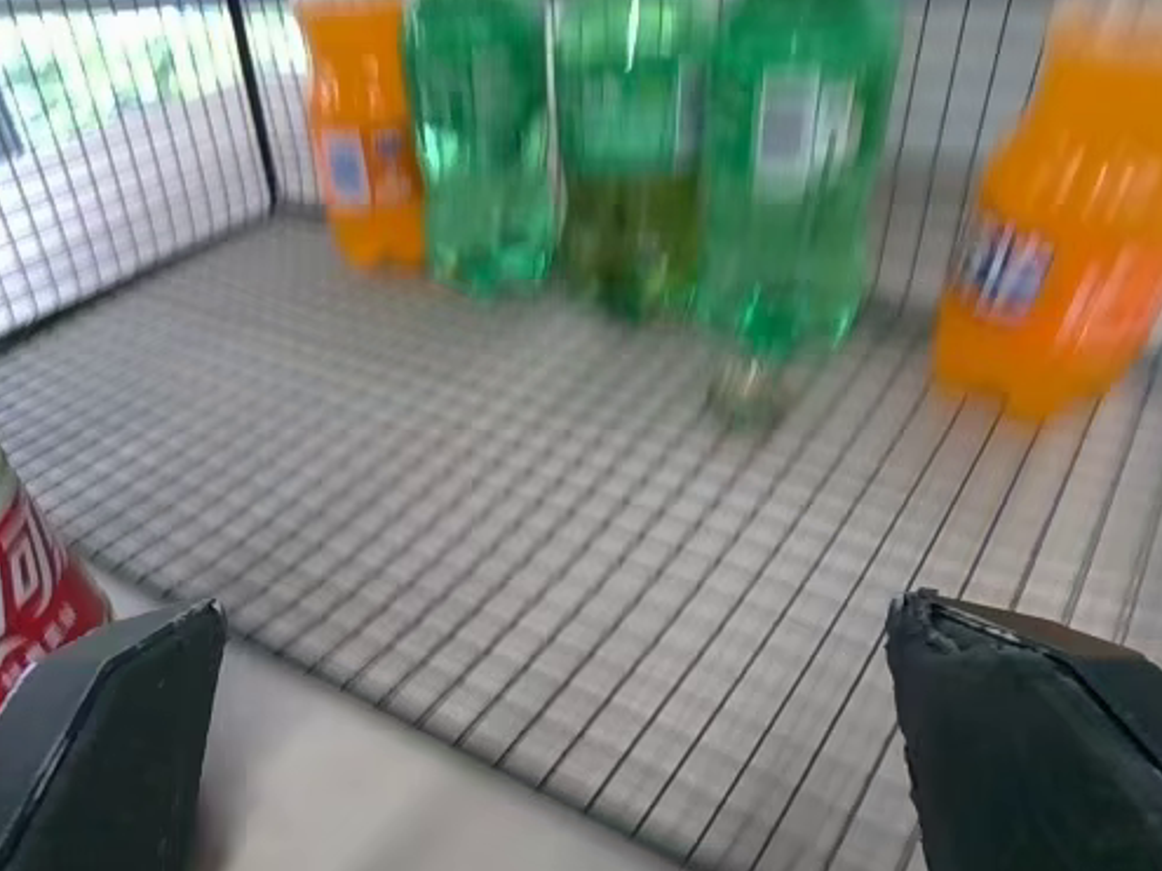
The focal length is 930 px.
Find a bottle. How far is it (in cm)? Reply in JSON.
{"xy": [630, 36], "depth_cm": 30.7}
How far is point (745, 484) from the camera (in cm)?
29.3
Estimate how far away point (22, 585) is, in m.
0.15
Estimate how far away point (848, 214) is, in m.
0.30
